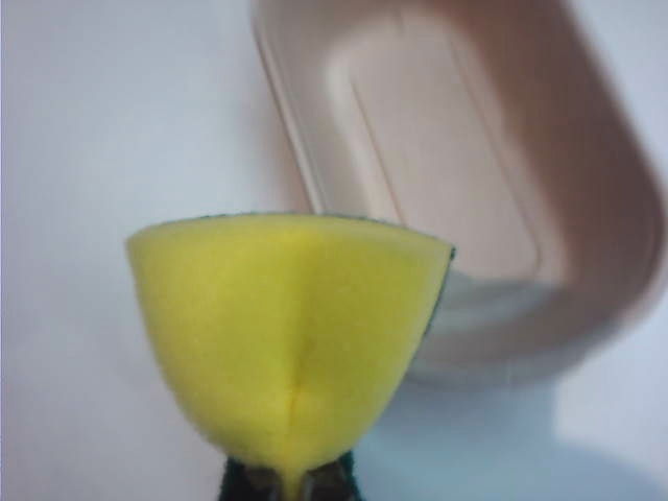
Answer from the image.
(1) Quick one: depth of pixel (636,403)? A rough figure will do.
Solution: 17 cm from the camera.
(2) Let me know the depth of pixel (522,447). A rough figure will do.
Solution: 18 cm or so.
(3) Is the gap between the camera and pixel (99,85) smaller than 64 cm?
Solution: Yep.
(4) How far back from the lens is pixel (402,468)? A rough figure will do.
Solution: Maybe 19 cm.
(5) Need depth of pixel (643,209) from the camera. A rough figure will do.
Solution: Maybe 15 cm.
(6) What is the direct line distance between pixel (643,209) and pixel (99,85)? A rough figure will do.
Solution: ~28 cm
